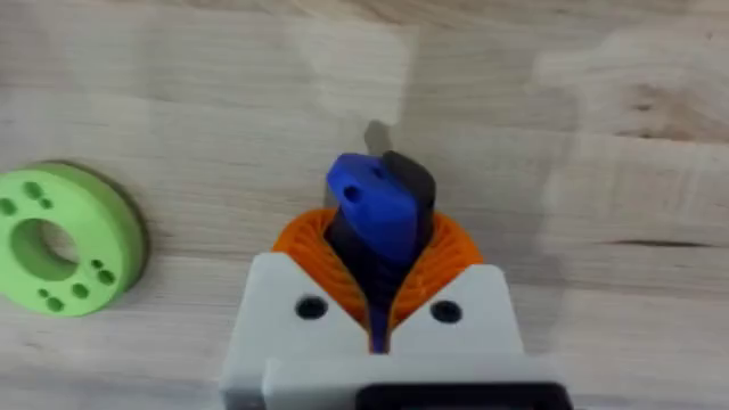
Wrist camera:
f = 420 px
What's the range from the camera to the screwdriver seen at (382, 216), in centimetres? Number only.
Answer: 17.1
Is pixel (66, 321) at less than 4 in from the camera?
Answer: No
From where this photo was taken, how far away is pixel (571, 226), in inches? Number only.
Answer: 9.5
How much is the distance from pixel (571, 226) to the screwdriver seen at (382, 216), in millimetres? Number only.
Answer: 132
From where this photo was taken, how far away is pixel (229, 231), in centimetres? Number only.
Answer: 24.5
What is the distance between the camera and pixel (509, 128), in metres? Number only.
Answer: 0.224
